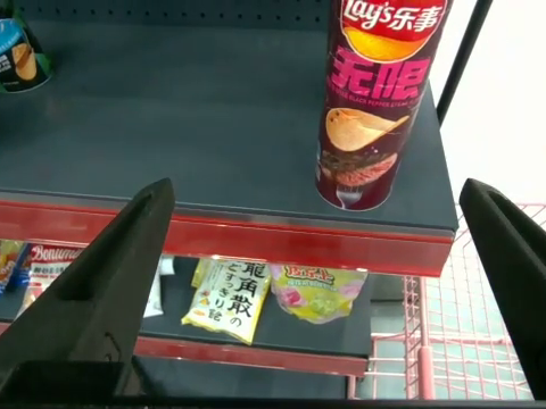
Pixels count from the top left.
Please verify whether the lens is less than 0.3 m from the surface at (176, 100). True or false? false
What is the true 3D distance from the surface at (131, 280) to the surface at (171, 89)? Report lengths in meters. Measured point to point, the surface at (131, 280) and the surface at (171, 89) are 0.361 m apart.
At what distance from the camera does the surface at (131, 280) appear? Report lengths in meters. Judging by eye, the surface at (131, 280) is 0.092 m from the camera.
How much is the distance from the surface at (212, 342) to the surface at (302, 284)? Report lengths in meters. The actual distance between the surface at (212, 342) and the surface at (302, 284) is close to 0.196 m.
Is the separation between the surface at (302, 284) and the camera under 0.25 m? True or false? false
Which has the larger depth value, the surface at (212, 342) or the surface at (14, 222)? Of the surface at (212, 342) and the surface at (14, 222), the more remote from the camera is the surface at (212, 342).
